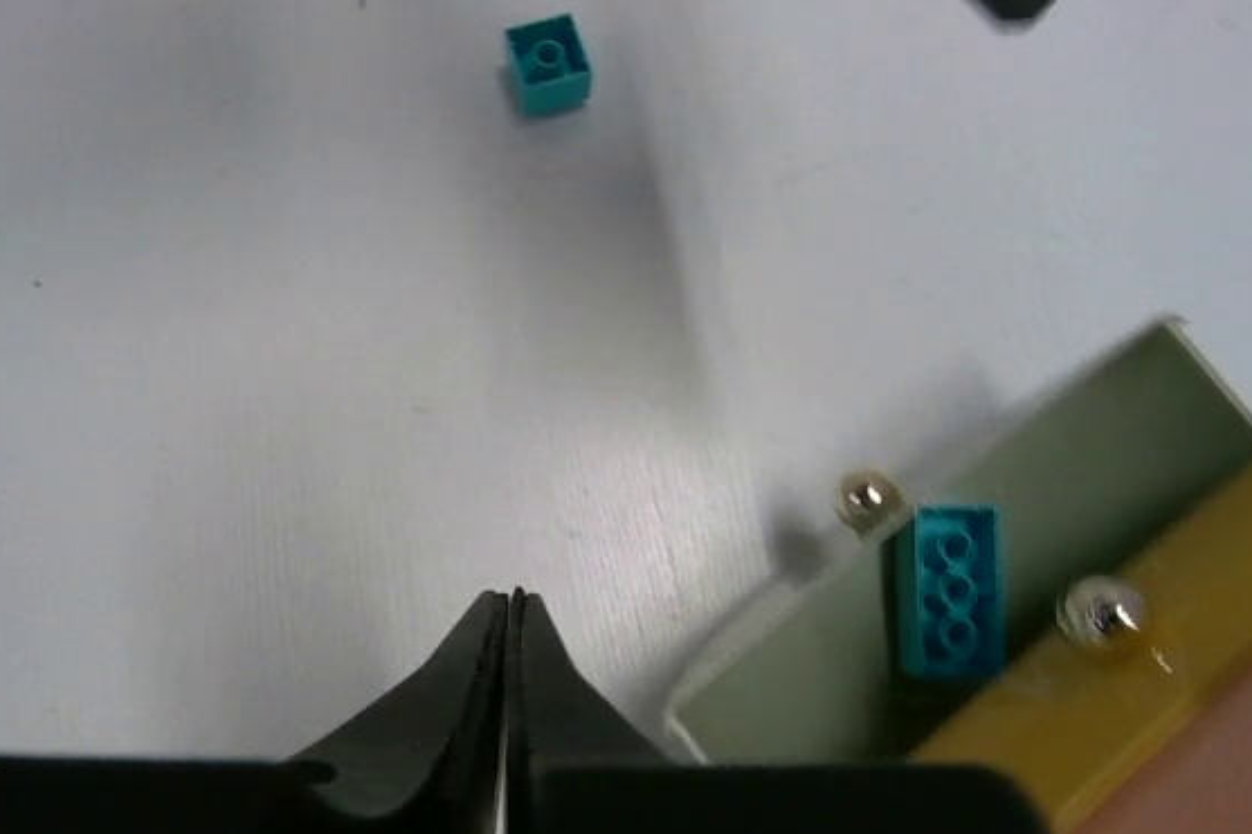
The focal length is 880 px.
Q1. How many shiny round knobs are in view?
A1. Two shiny round knobs are in view.

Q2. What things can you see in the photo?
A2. There are two teal toy bricks, an open box or drawer with shiny round knobs, a pale surface and a dark gripper.

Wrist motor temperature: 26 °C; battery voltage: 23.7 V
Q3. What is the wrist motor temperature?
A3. The wrist motor temperature is 26 °C.

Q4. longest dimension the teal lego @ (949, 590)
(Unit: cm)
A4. It measures roughly 5.7 cm.

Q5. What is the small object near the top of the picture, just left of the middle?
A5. It is a small teal toy brick lying with its hollow underside showing.

